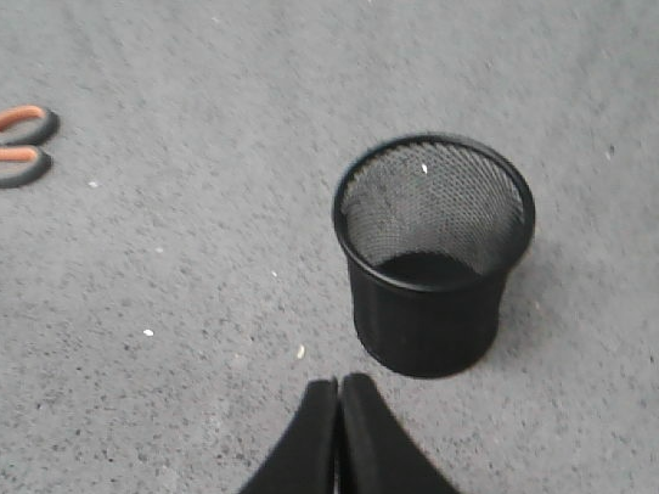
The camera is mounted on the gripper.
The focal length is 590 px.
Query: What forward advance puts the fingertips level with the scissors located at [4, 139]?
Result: Ignoring sideways offset, the scissors located at [4, 139] are ahead of the fingertips along the gripper's axis by 0.354 m.
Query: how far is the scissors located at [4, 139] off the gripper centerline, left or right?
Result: Lining my fingers up with the scissors located at [4, 139] takes a sideways move of 0.247 m left.
